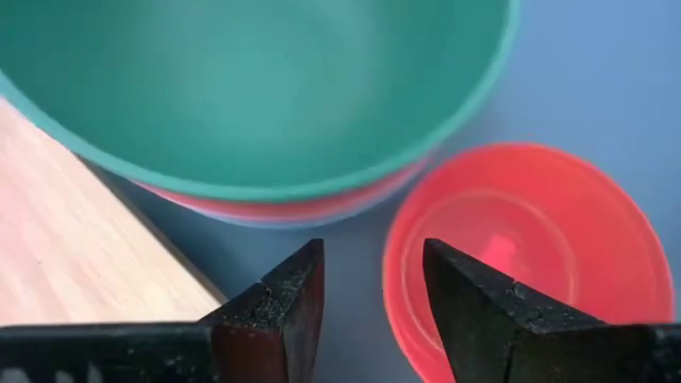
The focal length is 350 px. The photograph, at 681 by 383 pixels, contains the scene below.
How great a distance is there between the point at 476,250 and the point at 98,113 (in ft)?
0.573

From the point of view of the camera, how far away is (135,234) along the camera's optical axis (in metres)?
0.154

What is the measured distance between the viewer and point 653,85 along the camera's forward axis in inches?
8.53

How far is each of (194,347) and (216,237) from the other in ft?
0.571

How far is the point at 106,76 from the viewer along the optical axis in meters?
0.134

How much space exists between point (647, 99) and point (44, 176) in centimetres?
34.2

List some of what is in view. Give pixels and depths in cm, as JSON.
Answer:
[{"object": "orange-red bowl", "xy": [532, 245], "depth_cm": 17.7}]

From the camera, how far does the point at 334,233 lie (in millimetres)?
200

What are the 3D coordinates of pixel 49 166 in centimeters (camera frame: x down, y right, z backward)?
(-1.4, -14.1, -16.3)

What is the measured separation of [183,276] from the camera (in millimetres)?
148

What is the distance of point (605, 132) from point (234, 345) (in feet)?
0.826

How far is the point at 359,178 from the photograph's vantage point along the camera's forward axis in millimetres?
89

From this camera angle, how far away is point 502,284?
7.3 cm

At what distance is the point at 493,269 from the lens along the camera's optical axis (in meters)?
0.082

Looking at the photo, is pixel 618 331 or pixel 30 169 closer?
pixel 618 331

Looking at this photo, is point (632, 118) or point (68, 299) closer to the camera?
point (68, 299)

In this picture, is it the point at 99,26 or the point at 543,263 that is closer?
the point at 99,26

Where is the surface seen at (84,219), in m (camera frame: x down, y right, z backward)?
(0.011, -0.118, -0.156)
